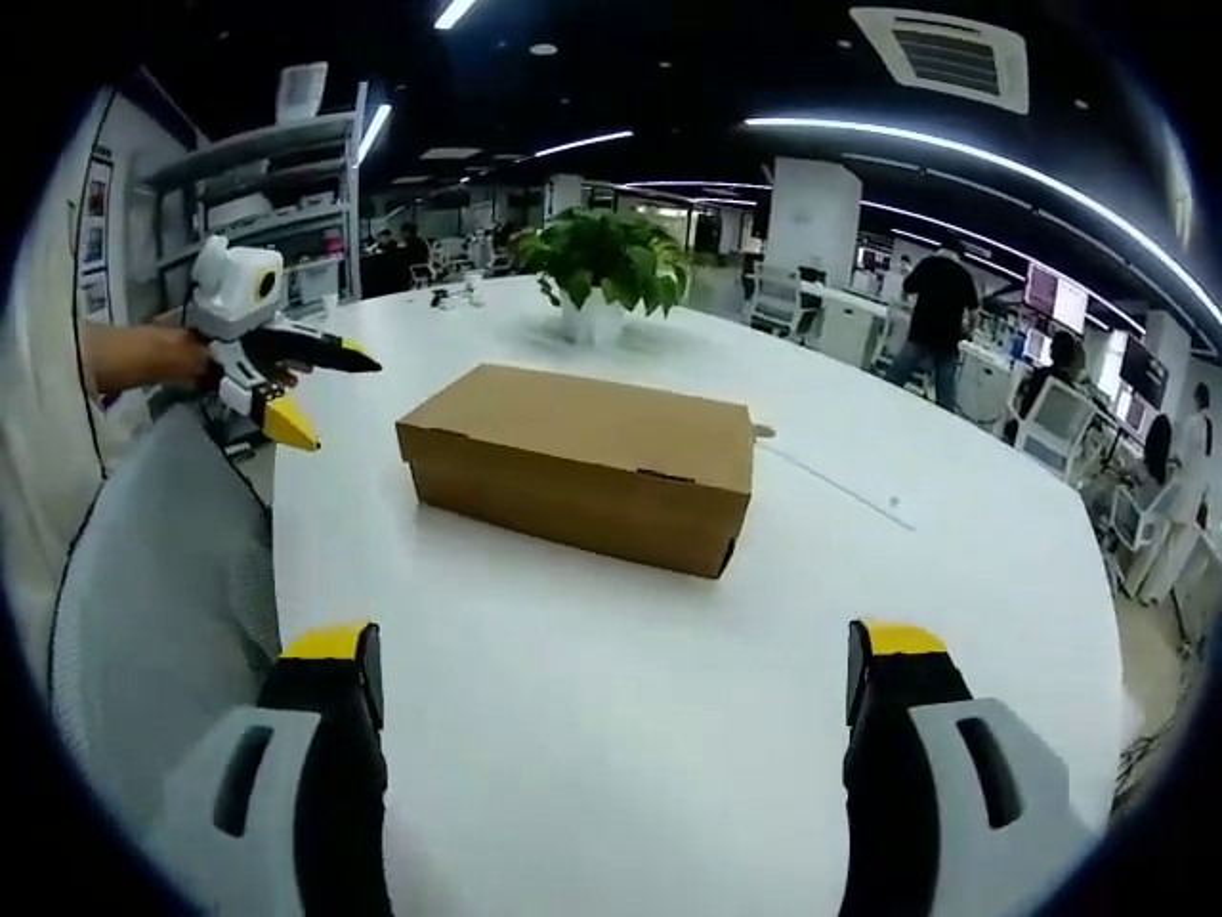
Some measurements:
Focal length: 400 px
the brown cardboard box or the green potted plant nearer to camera brown cardboard box
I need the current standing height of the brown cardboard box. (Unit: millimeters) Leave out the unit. 92
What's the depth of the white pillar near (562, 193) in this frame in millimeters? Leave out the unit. 5590
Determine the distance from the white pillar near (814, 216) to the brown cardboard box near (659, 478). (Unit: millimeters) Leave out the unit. 5804
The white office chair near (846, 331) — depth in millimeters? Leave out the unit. 2582
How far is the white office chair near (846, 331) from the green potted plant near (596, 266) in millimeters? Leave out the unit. 2661
